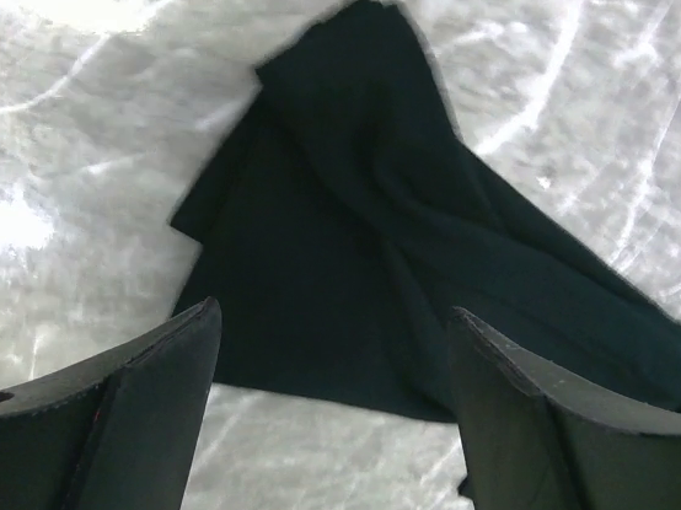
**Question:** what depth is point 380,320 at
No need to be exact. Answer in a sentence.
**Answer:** That's 25 centimetres.

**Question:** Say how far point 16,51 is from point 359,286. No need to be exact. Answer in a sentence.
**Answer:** That's roughly 17 centimetres.

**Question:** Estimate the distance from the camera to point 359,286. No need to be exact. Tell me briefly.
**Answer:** 24 centimetres from the camera.

